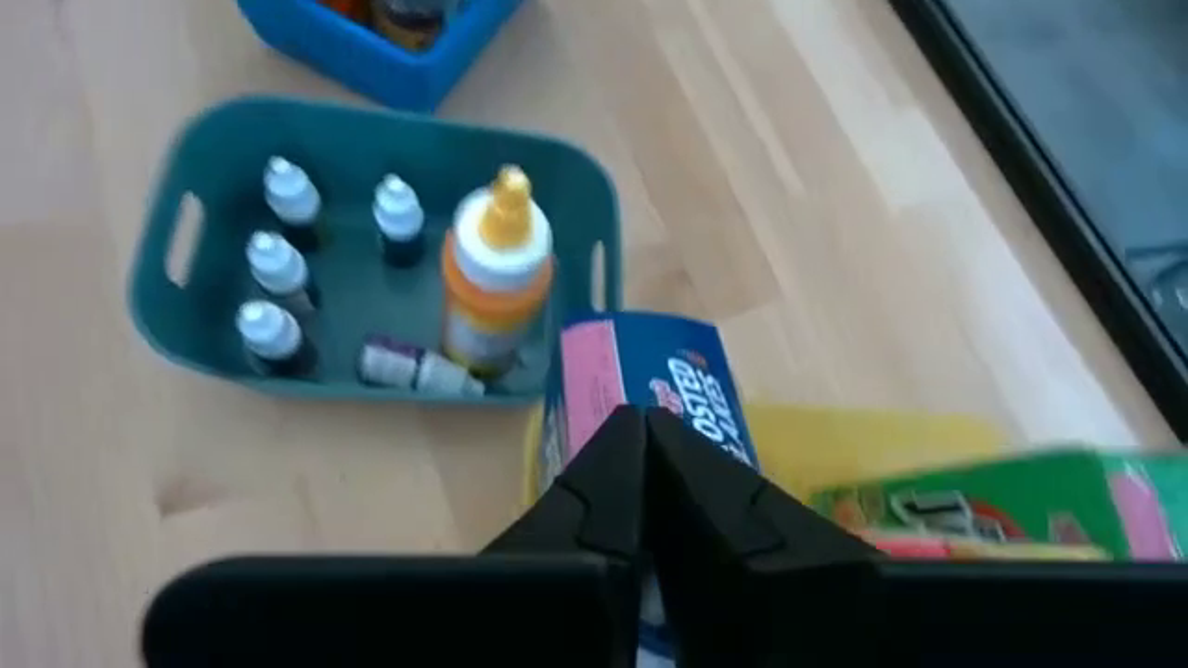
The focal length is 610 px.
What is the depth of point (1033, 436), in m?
0.314
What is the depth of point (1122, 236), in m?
1.691
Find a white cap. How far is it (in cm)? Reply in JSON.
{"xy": [290, 193], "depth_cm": 22.3}
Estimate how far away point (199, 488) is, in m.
0.219
